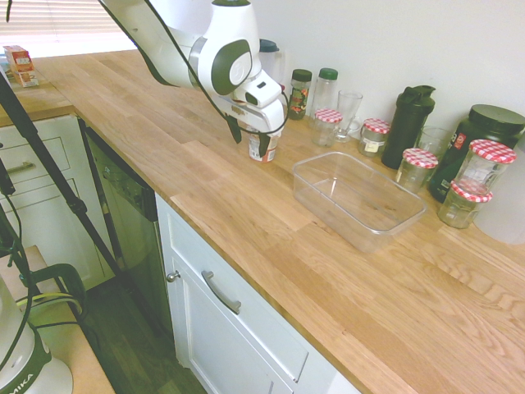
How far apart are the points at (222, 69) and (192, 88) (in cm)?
8.0
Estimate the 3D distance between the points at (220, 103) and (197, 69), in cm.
22.9
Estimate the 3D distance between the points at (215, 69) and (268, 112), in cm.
16.1
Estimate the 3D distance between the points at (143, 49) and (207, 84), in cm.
11.8
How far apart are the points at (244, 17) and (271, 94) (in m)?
0.146
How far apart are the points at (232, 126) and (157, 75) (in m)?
0.254
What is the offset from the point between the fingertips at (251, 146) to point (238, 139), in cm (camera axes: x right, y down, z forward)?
-3.5, -1.9, 1.2
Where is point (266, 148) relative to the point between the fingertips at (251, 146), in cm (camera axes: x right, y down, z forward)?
3.7, 1.0, -3.9
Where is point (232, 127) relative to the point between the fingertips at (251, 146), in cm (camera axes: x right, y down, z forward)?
-4.7, -4.4, -1.9
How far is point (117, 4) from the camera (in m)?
0.402
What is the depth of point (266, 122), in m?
0.687
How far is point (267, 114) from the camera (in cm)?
65.6
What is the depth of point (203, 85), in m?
0.553
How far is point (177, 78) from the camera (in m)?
0.567
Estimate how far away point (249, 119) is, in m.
0.721
